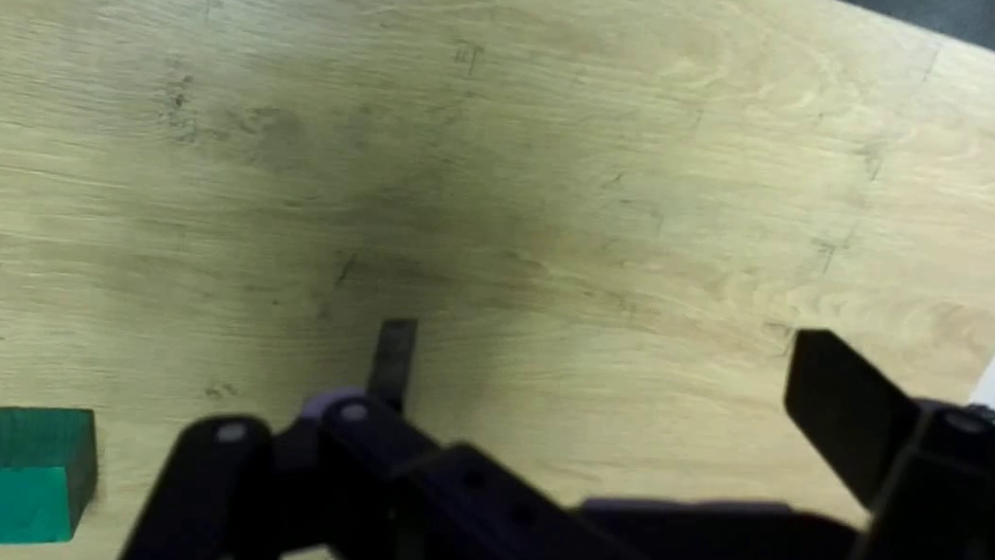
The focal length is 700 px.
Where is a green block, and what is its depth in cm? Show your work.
Position in the image: (26, 464)
Edge pixels: (25, 407), (25, 542)
Size in pixels = 542 - 407 = 135 px
Physical size ≈ 7.0 cm
Depth = focal length * physical size / size in pixels = 700 * 7.0 / 135 = 36.3 cm
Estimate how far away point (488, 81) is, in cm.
34.6
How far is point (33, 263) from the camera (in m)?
0.344
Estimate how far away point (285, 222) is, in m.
0.357
